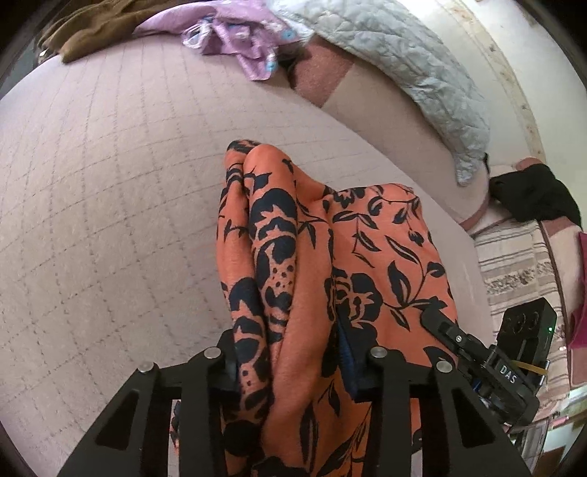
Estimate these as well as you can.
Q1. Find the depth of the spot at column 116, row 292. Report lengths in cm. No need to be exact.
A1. 11 centimetres

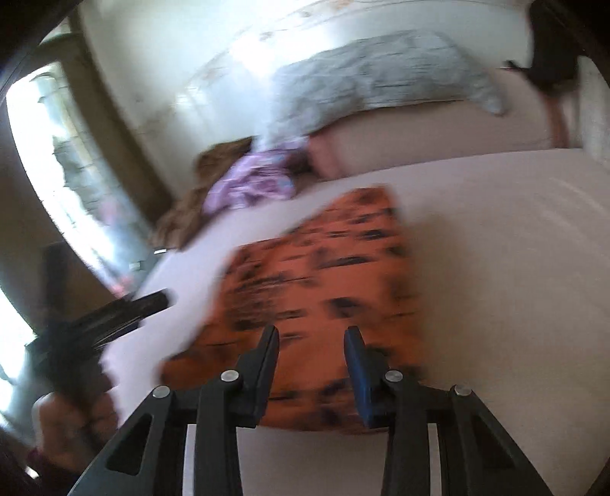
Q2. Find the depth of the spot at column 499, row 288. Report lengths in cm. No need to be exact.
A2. 19 centimetres

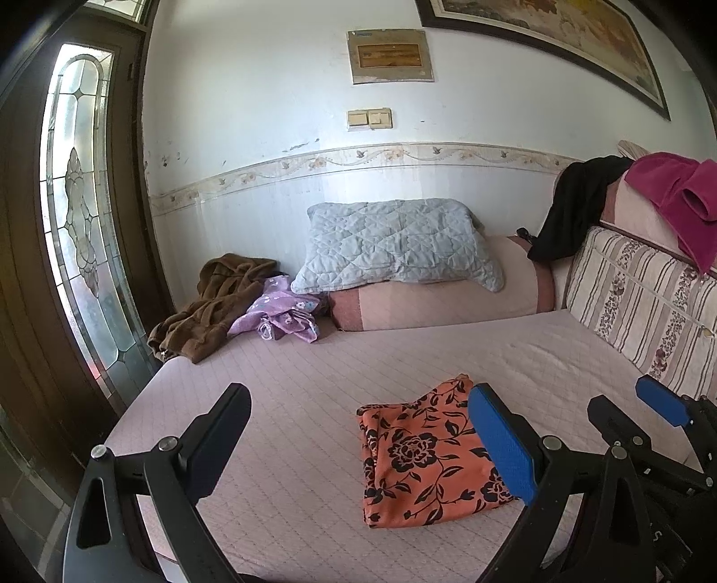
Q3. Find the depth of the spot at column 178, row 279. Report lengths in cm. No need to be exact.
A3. 117 centimetres

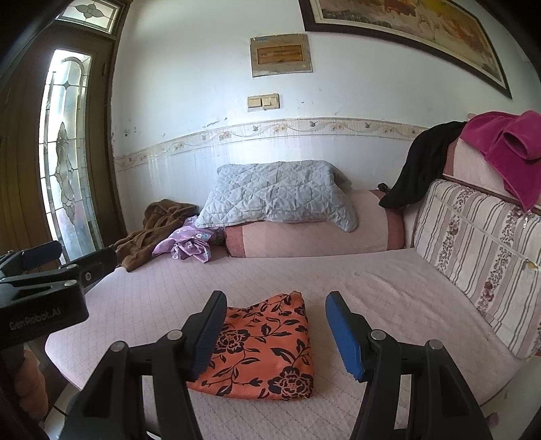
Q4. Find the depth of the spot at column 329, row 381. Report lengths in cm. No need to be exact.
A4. 32 centimetres

